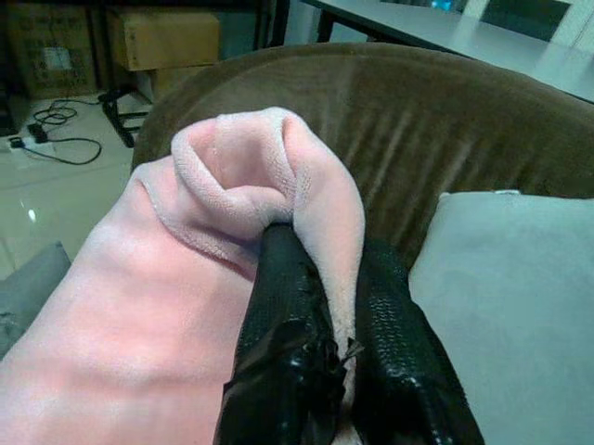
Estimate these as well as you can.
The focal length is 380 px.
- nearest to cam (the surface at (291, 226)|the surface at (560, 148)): The surface at (291, 226)
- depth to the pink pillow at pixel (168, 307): 10.6 centimeters
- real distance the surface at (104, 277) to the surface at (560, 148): 57.5 centimeters
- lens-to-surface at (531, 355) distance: 32.6 centimeters
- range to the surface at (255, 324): 6.0 centimeters
